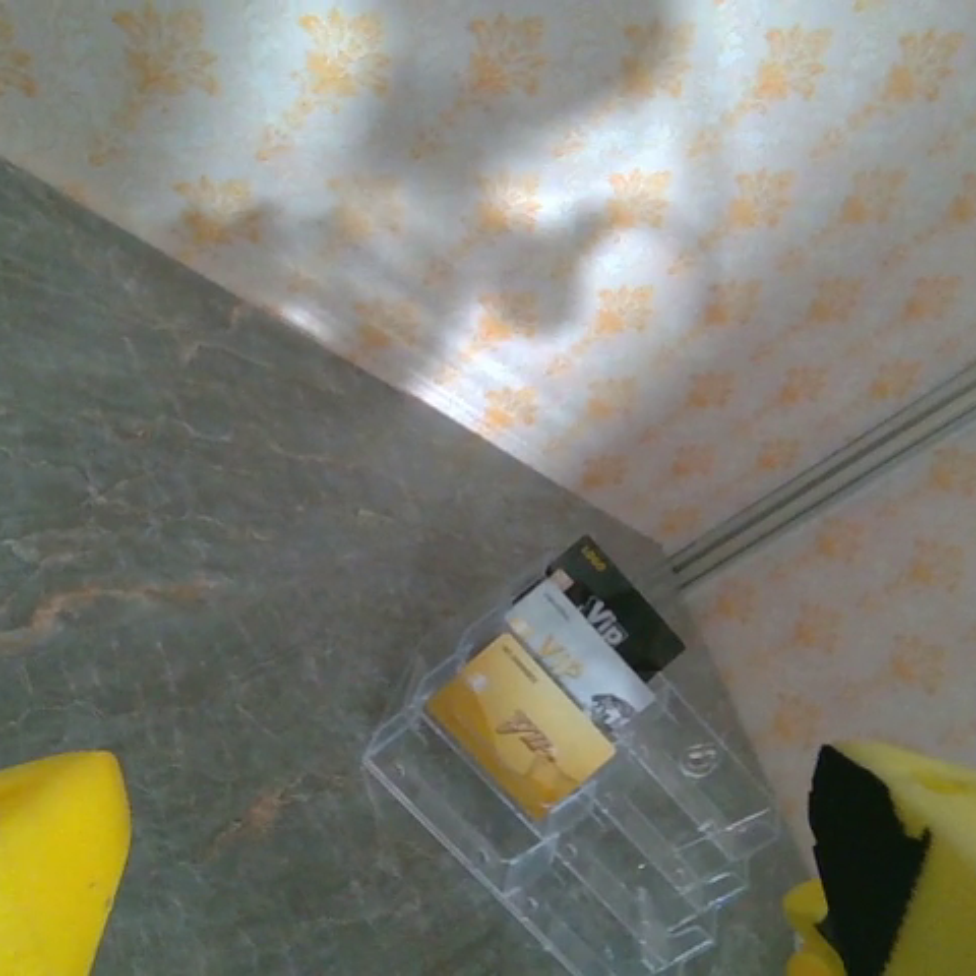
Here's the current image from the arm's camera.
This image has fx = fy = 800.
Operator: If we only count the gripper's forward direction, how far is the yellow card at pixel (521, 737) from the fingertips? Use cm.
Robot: about 23.3 cm
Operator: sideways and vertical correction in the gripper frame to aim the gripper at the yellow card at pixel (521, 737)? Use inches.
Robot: 1.0 in right and 8.3 in down
